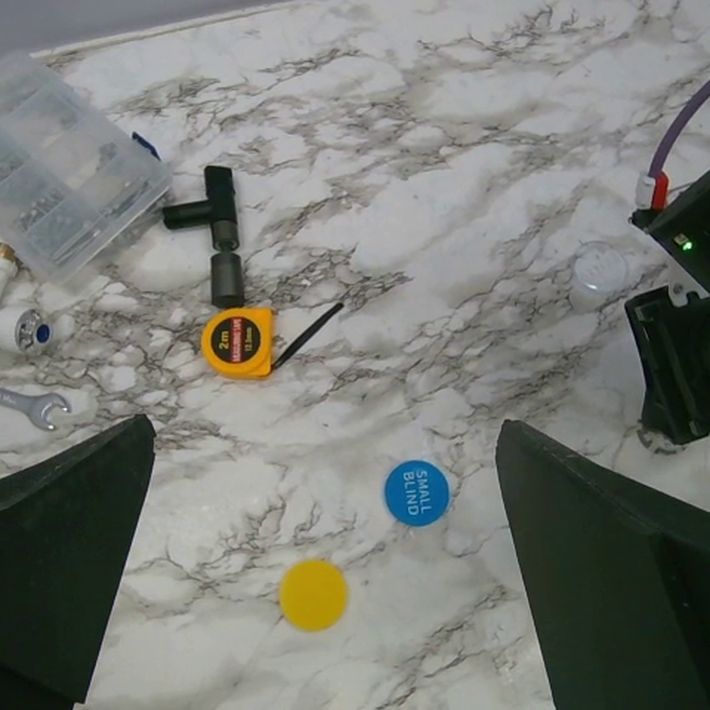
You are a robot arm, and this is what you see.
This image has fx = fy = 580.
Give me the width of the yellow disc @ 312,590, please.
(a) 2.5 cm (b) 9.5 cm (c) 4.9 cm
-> c
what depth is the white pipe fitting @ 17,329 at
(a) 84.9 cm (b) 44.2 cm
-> b
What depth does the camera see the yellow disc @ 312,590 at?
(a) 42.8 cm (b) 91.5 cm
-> a
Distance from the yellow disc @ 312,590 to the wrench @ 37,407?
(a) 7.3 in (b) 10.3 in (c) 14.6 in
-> b
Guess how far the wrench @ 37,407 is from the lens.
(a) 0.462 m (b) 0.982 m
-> a
